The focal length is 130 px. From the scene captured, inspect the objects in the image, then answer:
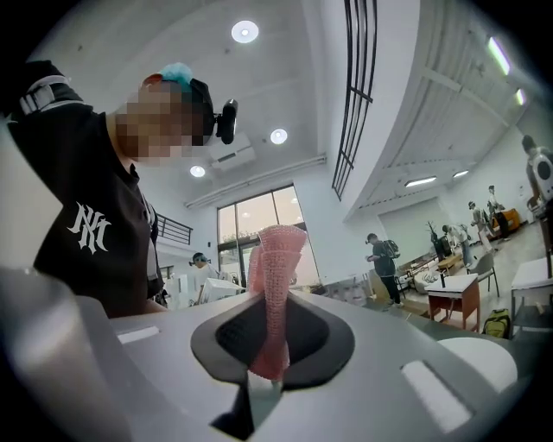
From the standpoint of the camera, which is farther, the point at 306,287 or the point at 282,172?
the point at 282,172

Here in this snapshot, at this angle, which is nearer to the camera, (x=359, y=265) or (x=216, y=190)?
(x=359, y=265)

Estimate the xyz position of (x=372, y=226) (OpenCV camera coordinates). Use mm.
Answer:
(3197, 38, 3682)

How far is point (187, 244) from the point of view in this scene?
4720 mm

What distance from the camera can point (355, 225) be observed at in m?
3.844

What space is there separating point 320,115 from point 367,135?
2.249 m

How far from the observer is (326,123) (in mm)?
3193

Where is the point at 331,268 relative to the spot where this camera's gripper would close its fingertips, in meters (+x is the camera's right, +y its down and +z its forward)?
(1.711, 1.234, 3.552)

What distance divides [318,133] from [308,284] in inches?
186.56

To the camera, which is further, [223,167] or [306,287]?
[223,167]

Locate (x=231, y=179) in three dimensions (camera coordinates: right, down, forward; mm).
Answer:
(-1859, -1937, 5237)

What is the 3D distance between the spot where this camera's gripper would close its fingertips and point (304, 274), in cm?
423.3

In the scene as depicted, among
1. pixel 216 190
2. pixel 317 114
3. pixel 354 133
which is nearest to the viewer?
pixel 354 133

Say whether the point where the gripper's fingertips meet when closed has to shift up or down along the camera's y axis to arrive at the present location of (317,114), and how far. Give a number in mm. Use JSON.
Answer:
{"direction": "up", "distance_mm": 3204}

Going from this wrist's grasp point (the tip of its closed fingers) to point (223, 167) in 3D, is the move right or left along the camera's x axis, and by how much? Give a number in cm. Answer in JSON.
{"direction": "left", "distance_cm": 198.4}

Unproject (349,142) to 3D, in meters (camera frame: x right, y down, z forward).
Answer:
(1.655, -1.835, 2.383)

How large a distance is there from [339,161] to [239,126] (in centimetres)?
329.7

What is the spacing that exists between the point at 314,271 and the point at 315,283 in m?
0.516

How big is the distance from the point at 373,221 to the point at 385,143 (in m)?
3.178

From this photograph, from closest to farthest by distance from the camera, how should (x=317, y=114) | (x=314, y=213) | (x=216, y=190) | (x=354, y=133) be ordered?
(x=354, y=133) < (x=317, y=114) < (x=314, y=213) < (x=216, y=190)

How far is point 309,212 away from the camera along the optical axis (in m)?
4.412

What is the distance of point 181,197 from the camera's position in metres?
5.070

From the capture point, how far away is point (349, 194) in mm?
2998

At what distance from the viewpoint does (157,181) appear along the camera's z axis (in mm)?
4045

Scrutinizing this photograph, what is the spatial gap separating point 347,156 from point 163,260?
699.3cm

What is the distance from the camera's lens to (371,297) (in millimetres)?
2602

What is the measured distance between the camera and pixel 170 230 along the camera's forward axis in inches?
165.06
